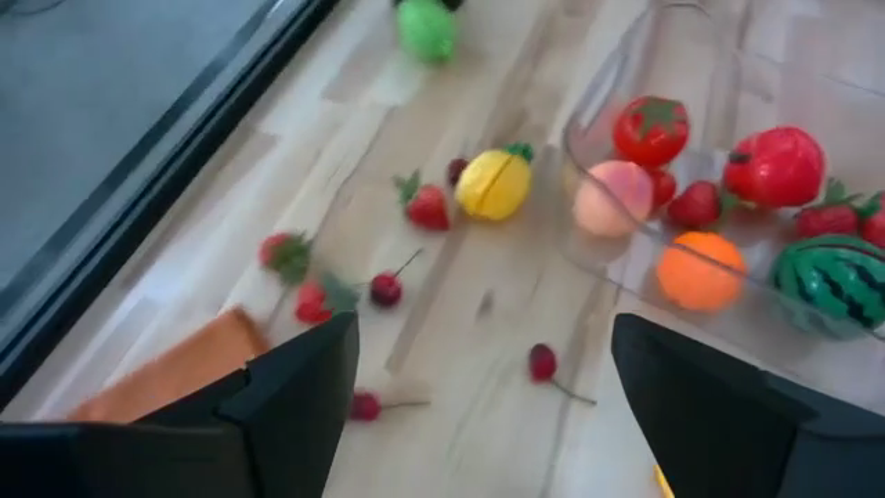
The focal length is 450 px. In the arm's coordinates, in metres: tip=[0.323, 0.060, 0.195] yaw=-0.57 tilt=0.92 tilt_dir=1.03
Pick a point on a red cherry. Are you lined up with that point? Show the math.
Red cherry: at (542, 357)
Where the gripper would land, going straight down: (476, 455)
Gap right in the picture ≈ 0.043 m
Gap up in the picture ≈ 0.054 m
Picture right, in the arm's axes = (cos(yaw), sin(yaw)) = (cos(-0.57), sin(-0.57)) = (0.842, -0.540)
Picture up, in the arm's axes = (-sin(yaw), cos(yaw)) = (0.540, 0.842)
Move = gap right × picture right + gap up × picture up = 0.043 × (0.842, -0.540) + 0.054 × (0.540, 0.842) = (0.065, 0.022) m
Target = tip + move = (0.323, 0.060) + (0.065, 0.022) = (0.388, 0.082) m
Length of the move = √(0.065² + 0.022²) = 0.069 m
Lined up (within 0.02 m)? 0.069 ≥ 0.02, so no
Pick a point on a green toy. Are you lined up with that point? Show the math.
Green toy: at (827, 269)
Where the gripper would land, going straight down: (476, 455)
Gap right in the picture ≈ 0.203 m
Gap up in the picture ≈ 0.087 m
Picture right, in the arm's axes = (cos(yaw), sin(yaw)) = (cos(-0.57), sin(-0.57)) = (0.842, -0.540)
Picture up, in the arm's axes = (-sin(yaw), cos(yaw)) = (0.540, 0.842)
Move = gap right × picture right + gap up × picture up = 0.203 × (0.842, -0.540) + 0.087 × (0.540, 0.842) = (0.218, -0.036) m
Target = tip + move = (0.323, 0.060) + (0.218, -0.036) = (0.541, 0.024) m
Length of the move = √(0.218² + (-0.036)²) = 0.221 m
Lined up (within 0.02 m)? 0.221 ≥ 0.02, so no
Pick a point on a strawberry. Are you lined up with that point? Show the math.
Strawberry: at (422, 198)
Where the gripper would land, going straight down: (476, 455)
Gap right in the picture ≈ -0.035 m
Gap up in the picture ≈ 0.170 m
Picture right, in the arm's axes = (cos(yaw), sin(yaw)) = (cos(-0.57), sin(-0.57)) = (0.842, -0.540)
Picture up, in the arm's axes = (-sin(yaw), cos(yaw)) = (0.540, 0.842)
Move = gap right × picture right + gap up × picture up = -0.035 × (0.842, -0.540) + 0.170 × (0.540, 0.842) = (0.062, 0.162) m
Target = tip + move = (0.323, 0.060) + (0.062, 0.162) = (0.385, 0.222) m
Length of the move = √(0.062² + 0.162²) = 0.173 m
Lined up (within 0.02 m)? 0.173 ≥ 0.02, so no
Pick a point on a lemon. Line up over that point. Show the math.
Lemon: at (492, 187)
Where the gripper would land, going straight down: (476, 455)
Gap right in the picture ≈ 0.016 m
Gap up in the picture ≈ 0.169 m
Picture right, in the arm's axes = (cos(yaw), sin(yaw)) = (cos(-0.57), sin(-0.57)) = (0.842, -0.540)
Picture up, in the arm's axes = (-sin(yaw), cos(yaw)) = (0.540, 0.842)
Move = gap right × picture right + gap up × picture up = 0.016 × (0.842, -0.540) + 0.169 × (0.540, 0.842) = (0.105, 0.134) m
Target = tip + move = (0.323, 0.060) + (0.105, 0.134) = (0.428, 0.194) m
Length of the move = √(0.105² + 0.134²) = 0.170 m
Lined up before moving (within 0.02 m)? 0.170 ≥ 0.02, so no
